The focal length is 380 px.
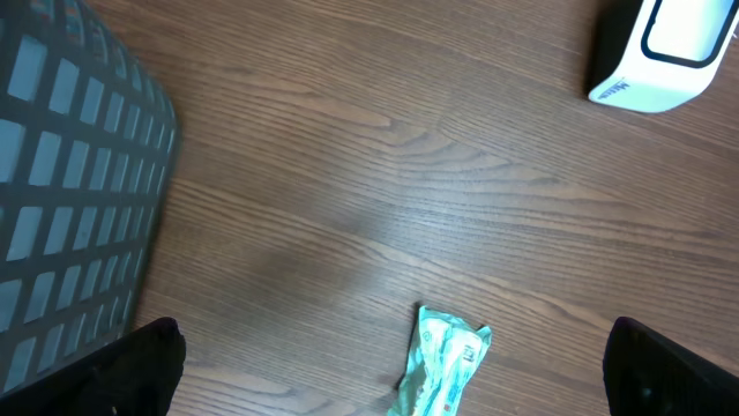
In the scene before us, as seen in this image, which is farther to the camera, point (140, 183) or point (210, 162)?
point (210, 162)

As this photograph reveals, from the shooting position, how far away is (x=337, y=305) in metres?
0.371

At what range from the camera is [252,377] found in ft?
1.194

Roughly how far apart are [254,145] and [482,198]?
235 millimetres

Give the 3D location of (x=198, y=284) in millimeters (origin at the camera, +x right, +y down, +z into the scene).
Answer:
(-168, 73, 362)

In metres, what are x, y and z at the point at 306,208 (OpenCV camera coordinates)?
(-0.064, -0.001, 0.371)

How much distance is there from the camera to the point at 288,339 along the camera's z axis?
1.205 ft

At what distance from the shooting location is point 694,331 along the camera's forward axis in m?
0.398

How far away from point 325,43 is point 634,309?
425 millimetres

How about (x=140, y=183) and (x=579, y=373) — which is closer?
(x=140, y=183)

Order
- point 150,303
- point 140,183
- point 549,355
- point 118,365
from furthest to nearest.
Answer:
point 549,355, point 150,303, point 140,183, point 118,365

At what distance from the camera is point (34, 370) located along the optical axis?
0.677ft

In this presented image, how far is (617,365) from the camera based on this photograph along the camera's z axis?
9.1 cm

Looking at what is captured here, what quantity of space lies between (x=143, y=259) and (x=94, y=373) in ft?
0.995

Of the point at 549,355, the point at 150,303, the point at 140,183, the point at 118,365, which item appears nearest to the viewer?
the point at 118,365

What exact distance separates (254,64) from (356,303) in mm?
258

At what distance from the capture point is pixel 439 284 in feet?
1.244

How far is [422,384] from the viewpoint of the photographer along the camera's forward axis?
34.6 centimetres

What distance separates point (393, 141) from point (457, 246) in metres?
0.125

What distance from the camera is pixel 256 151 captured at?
1.210 feet

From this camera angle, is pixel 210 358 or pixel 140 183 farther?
pixel 210 358

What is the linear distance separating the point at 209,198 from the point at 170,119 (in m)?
0.083

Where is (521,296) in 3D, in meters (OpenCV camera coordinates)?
(0.154, 0.089, 0.385)
